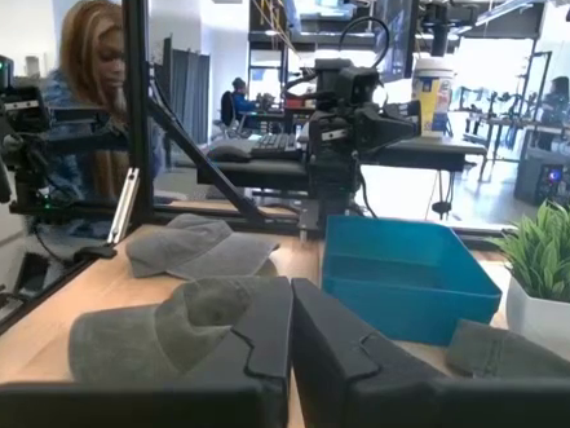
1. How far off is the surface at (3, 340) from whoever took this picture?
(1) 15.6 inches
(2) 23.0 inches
1
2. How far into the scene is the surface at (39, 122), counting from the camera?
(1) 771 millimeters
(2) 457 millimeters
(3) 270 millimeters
1
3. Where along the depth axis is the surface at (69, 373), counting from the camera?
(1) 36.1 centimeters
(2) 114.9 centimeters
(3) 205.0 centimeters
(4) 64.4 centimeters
1
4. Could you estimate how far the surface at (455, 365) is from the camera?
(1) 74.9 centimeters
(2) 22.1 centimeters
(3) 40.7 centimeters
3
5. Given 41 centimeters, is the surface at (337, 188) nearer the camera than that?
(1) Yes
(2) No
2
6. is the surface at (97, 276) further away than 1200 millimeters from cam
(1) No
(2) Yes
1
